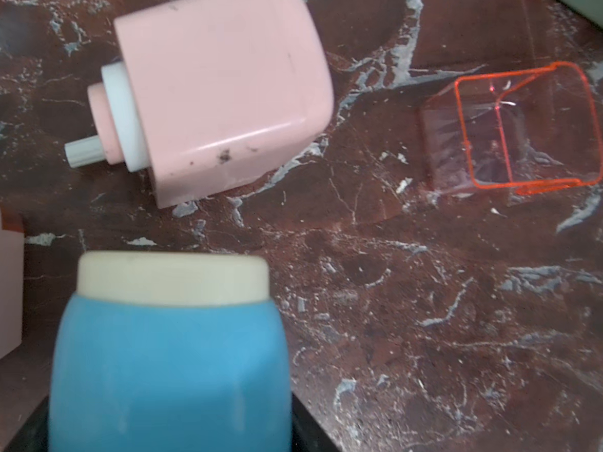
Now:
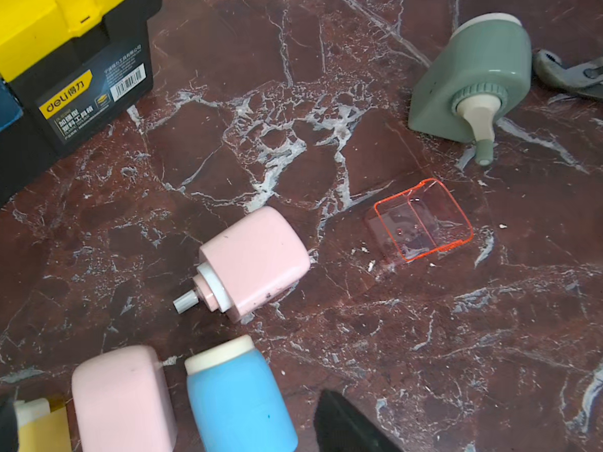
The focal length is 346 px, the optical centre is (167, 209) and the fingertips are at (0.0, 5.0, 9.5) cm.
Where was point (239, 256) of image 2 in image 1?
[189, 60]
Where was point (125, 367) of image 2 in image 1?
out of view
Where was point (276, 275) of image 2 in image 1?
[253, 123]
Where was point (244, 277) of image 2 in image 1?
[186, 108]
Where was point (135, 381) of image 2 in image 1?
out of view
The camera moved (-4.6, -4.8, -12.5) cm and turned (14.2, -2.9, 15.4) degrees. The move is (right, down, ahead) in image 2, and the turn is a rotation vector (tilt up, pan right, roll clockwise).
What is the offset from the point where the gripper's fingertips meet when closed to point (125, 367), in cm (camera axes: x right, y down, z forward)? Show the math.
Match in image 1: out of view, so can't triangulate
Estimated depth ≈ 22.1 cm
Right of the camera ≈ -2.7 cm
Down from the camera ≈ 9.4 cm
From the fingertips = (right, down, depth) − fingertips = (-2.7, 9.4, 22.1) − (0.0, 5.0, 9.5) = (-2.7, 4.4, 12.6) cm
Would closing now pinch that exact spot? no
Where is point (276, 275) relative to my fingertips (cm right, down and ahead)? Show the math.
Match in image 1: (253, 123)
Lens distortion: small, but non-square pixels can throw off triangulation
Estimated depth ≈ 23.3 cm
Right of the camera ≈ 7.4 cm
Down from the camera ≈ 4.1 cm
From the fingertips = (right, down, depth) − fingertips = (7.4, 4.1, 23.3) − (0.0, 5.0, 9.5) = (7.4, -0.9, 13.8) cm
Would closing now pinch that exact spot? no
